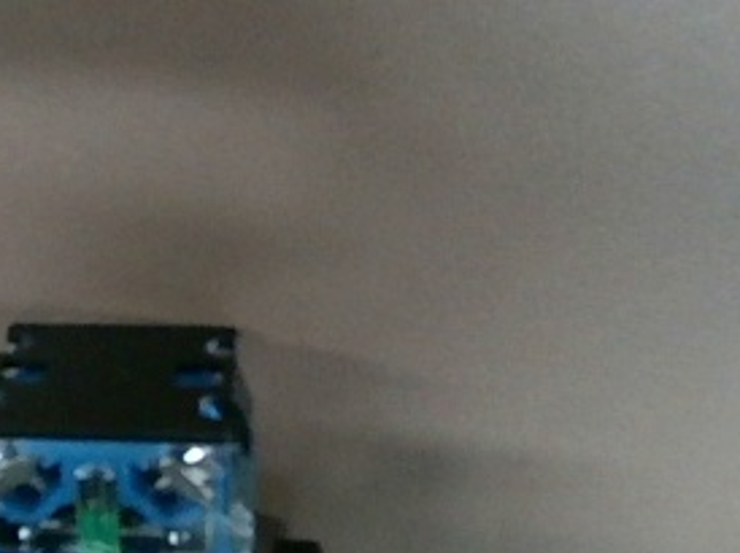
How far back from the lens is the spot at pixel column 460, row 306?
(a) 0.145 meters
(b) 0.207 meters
(a) 0.145 meters
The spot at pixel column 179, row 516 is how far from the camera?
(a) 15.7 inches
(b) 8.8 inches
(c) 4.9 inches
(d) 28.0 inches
(c) 4.9 inches
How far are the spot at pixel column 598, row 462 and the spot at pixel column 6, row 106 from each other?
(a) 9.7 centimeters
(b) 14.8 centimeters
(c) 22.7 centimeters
(a) 9.7 centimeters
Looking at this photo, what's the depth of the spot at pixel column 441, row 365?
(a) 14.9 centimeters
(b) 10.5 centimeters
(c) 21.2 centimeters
(a) 14.9 centimeters
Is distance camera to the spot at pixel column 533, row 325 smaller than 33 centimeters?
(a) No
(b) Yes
(b) Yes
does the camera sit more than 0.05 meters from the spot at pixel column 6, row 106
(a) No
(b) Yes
(b) Yes
